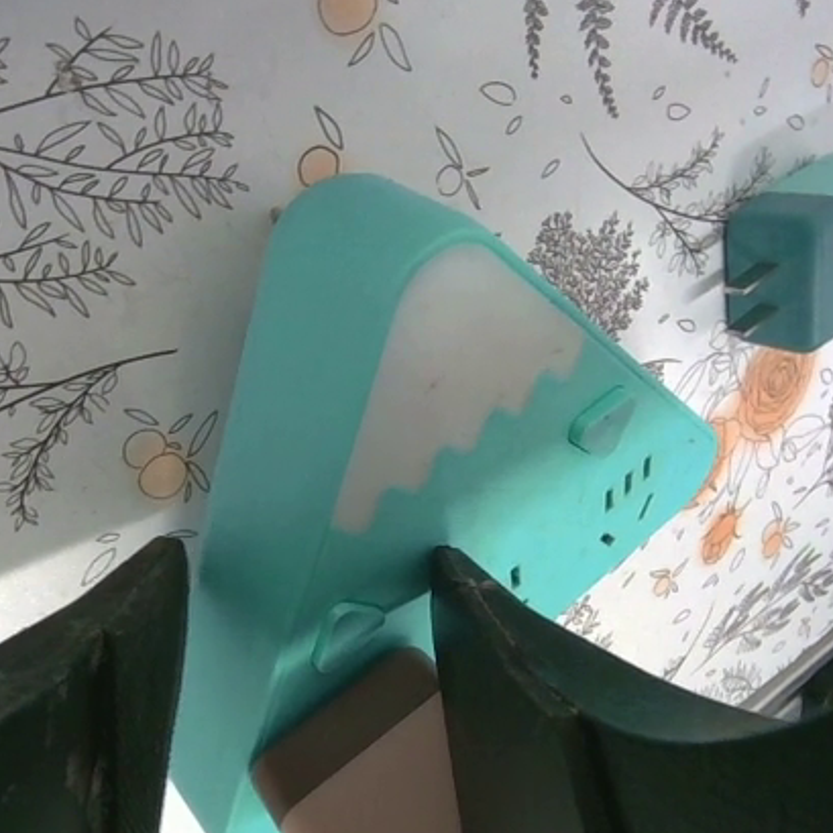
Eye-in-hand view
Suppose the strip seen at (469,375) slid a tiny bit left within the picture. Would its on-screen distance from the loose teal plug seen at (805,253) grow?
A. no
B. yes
B
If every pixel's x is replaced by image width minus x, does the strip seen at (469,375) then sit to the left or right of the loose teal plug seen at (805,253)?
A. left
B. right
B
